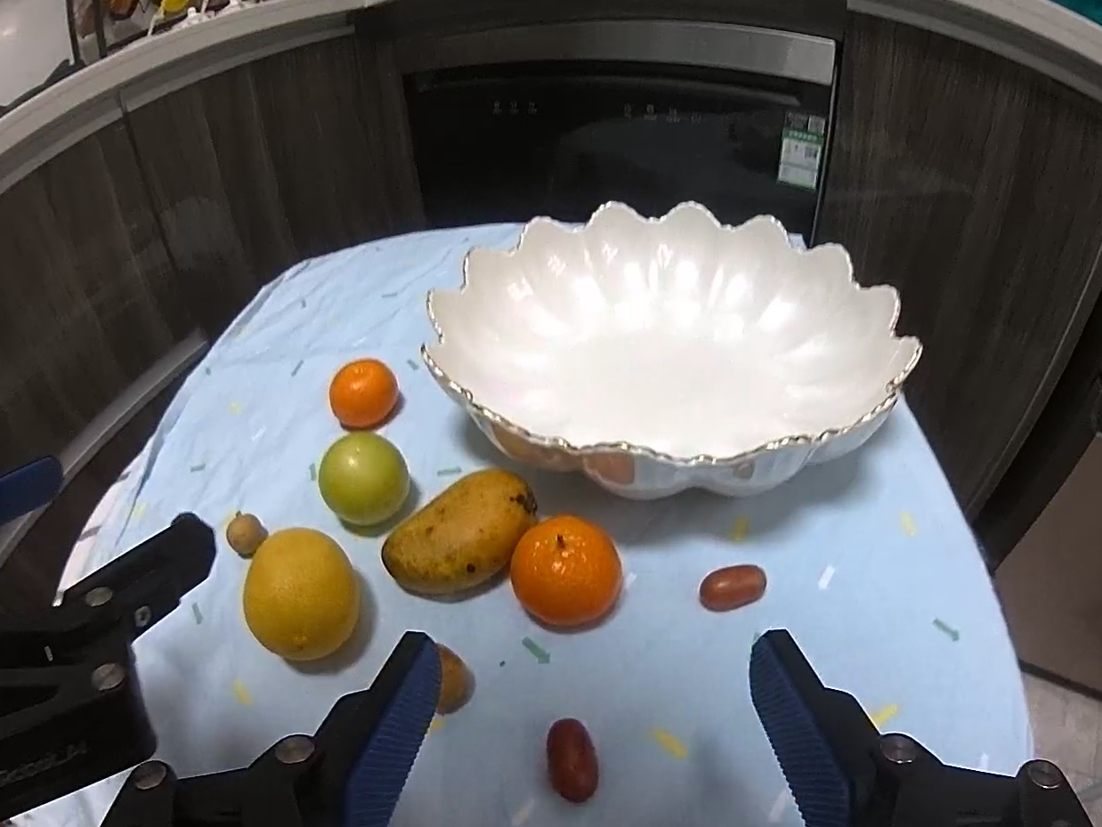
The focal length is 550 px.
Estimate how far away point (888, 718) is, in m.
0.19
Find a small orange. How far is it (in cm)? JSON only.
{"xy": [564, 572], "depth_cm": 21.7}
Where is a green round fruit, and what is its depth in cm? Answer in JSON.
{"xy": [361, 472], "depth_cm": 25.2}
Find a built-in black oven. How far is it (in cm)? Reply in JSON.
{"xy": [648, 115], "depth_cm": 51.2}
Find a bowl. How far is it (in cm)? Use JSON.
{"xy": [653, 355], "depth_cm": 35.5}
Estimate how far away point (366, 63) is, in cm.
56.1
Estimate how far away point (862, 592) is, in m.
0.24
